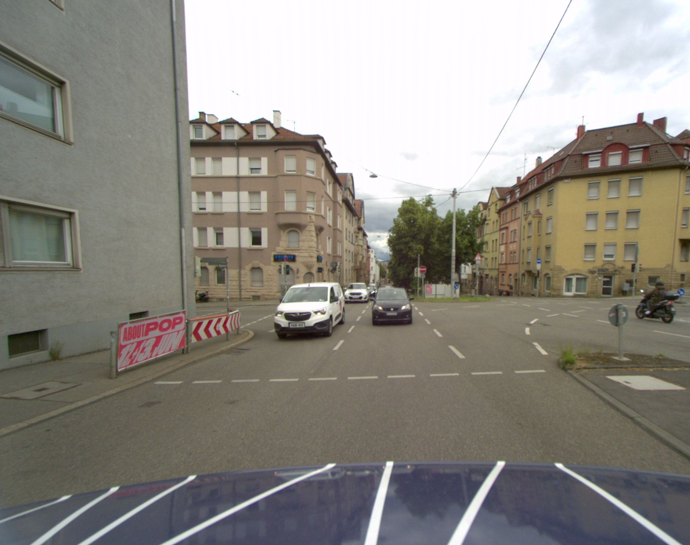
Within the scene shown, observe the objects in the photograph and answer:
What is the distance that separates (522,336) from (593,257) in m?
31.2

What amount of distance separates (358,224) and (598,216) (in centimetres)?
4053

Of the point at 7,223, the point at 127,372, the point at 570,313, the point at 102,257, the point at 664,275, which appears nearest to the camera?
the point at 127,372

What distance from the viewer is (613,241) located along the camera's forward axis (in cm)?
3045

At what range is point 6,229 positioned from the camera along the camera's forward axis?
7.24 metres

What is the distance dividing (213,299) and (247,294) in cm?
322

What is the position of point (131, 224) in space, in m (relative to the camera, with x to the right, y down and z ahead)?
(-5.55, -1.22, 9.80)

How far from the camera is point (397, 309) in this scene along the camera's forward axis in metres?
13.4

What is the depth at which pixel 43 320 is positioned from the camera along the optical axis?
24.4ft

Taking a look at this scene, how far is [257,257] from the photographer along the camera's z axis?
103 ft

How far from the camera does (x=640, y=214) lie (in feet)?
95.8

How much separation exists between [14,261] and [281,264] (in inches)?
928

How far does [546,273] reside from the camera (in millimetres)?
35933

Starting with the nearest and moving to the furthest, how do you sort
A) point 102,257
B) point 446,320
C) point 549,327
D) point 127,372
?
point 127,372 < point 102,257 < point 549,327 < point 446,320

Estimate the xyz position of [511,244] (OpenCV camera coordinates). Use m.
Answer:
(25.32, -4.17, 46.83)

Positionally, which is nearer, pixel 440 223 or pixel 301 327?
pixel 301 327

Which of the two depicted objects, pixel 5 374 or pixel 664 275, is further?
pixel 664 275

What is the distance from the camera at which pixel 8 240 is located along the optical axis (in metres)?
7.21

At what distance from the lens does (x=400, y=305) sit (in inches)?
532

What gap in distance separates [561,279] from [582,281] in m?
2.16

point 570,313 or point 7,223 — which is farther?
point 570,313

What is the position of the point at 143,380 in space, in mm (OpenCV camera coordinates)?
(-3752, 2093, 6756)

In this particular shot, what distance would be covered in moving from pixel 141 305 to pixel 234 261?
22.2 meters
